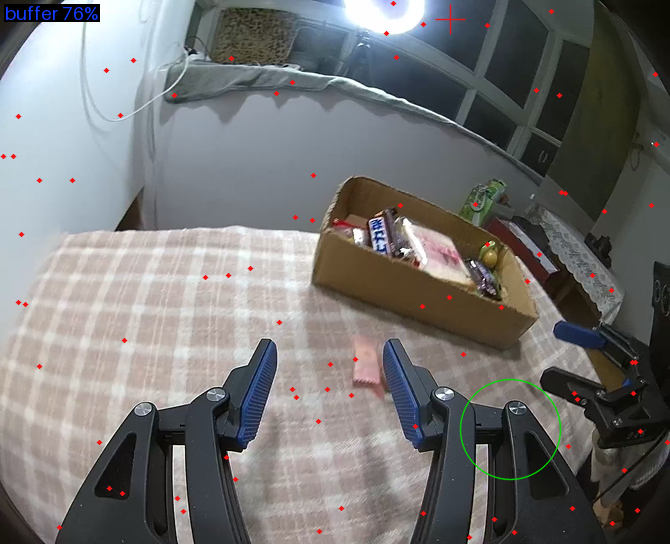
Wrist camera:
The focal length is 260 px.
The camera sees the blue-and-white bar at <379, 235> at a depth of 24 cm.
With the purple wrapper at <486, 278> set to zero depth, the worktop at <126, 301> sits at -13 cm.
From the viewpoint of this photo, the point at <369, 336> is 23 cm away.
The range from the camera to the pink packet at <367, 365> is 20 cm.
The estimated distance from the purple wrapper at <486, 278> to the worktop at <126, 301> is 42 cm.
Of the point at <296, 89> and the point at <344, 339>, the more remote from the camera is the point at <296, 89>.
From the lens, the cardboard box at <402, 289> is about 23 cm away.
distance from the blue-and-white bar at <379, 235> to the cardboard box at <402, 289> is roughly 6 cm
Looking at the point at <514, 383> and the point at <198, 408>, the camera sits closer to the point at <198, 408>.
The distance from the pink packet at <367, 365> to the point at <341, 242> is 10 cm.
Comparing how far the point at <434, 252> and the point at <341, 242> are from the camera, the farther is the point at <434, 252>.
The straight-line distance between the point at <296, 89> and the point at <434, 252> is 52 cm.
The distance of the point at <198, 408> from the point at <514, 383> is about 31 cm.
